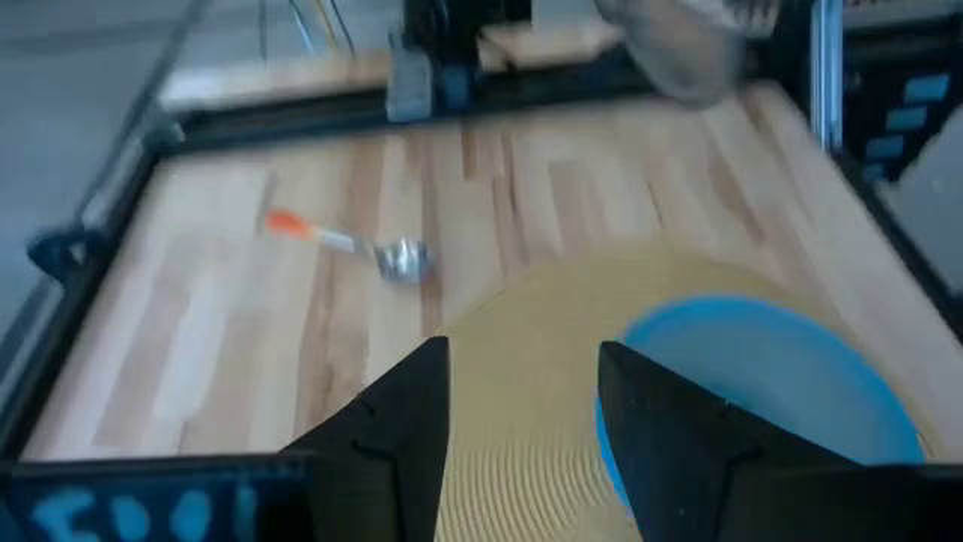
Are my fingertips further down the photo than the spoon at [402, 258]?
yes
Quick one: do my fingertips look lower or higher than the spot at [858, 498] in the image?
higher
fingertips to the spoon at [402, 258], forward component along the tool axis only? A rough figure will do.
roughly 12 inches
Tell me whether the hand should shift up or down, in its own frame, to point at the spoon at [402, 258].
down
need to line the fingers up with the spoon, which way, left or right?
left
